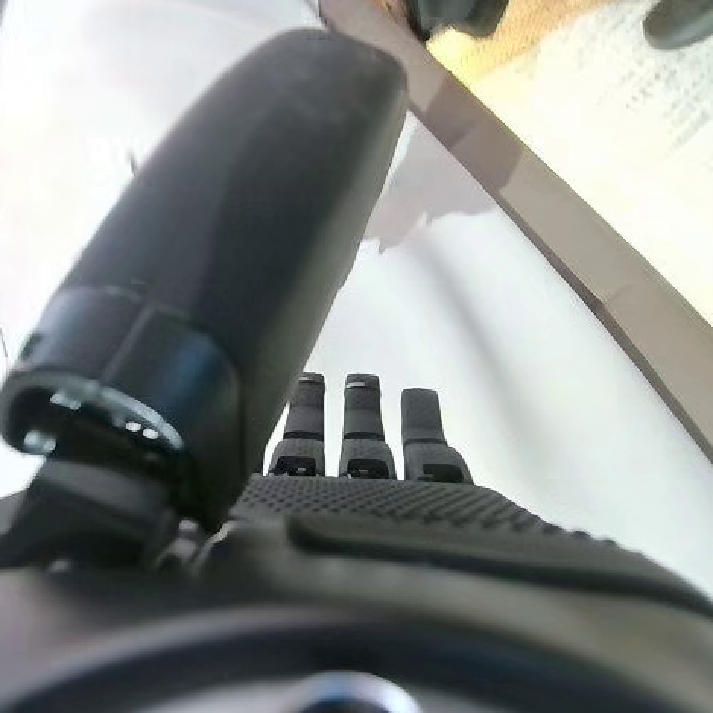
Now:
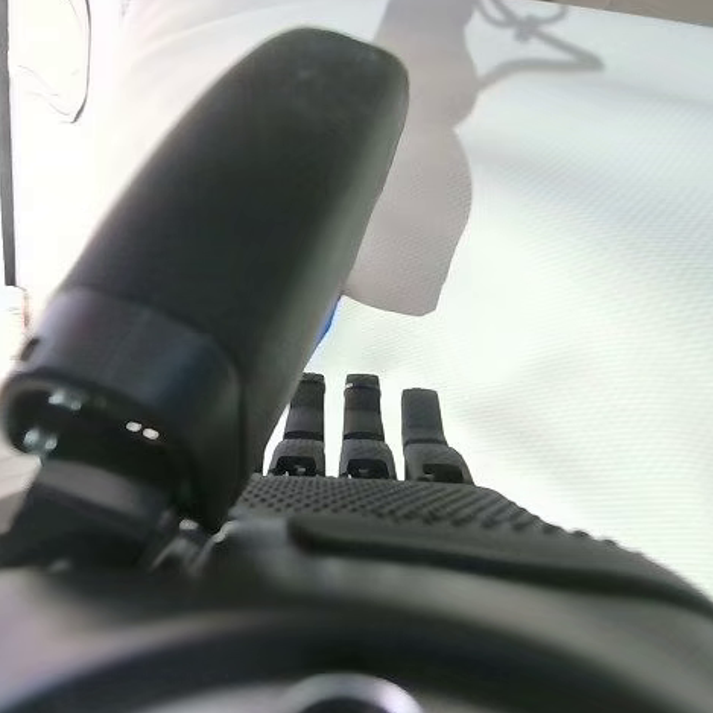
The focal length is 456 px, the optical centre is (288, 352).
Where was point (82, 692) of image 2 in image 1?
on the gripper
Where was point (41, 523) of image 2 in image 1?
on the gripper
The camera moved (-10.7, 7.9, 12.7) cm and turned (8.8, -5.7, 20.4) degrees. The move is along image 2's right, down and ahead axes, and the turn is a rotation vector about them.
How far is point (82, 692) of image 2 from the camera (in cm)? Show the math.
Same point in image 1: it moves with the camera, so can't triangulate
Depth ≈ 4.2 cm
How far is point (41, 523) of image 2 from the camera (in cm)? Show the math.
Same point in image 1: it moves with the camera, so can't triangulate
Depth ≈ 5.2 cm
